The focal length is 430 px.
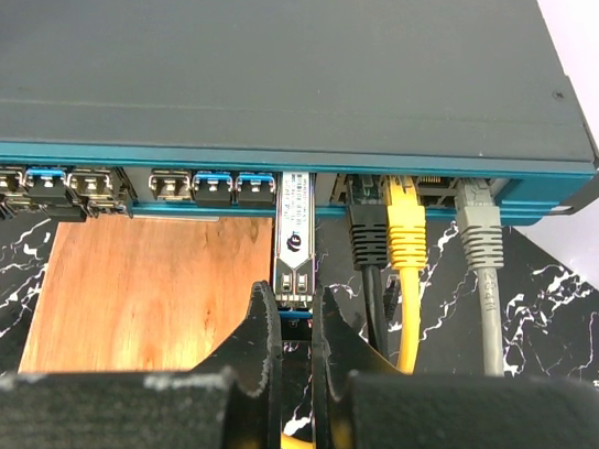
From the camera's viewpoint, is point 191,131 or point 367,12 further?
point 367,12

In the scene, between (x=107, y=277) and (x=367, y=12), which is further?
(x=107, y=277)

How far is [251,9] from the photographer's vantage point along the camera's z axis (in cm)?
17.3

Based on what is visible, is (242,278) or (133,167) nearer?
(133,167)

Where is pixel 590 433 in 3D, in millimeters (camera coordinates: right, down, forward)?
(21, 15, 31)

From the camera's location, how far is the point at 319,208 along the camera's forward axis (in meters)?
0.178

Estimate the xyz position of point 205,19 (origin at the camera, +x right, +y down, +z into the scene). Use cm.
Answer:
(-3.6, -7.9, 16.9)

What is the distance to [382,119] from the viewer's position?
0.504ft

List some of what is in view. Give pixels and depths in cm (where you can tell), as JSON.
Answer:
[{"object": "grey cable", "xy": [479, 237]}, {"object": "plug", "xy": [294, 237], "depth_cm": 14.3}]

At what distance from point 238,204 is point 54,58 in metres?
0.083

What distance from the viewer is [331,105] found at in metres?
0.155

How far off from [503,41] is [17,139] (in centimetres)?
18.4

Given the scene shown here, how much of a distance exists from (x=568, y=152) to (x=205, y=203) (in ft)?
0.431

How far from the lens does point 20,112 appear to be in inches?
5.64

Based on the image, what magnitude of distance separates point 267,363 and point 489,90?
0.137 meters

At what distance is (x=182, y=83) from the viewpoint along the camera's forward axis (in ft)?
0.505

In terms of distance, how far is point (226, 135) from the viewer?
145mm

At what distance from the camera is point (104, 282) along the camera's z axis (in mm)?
428
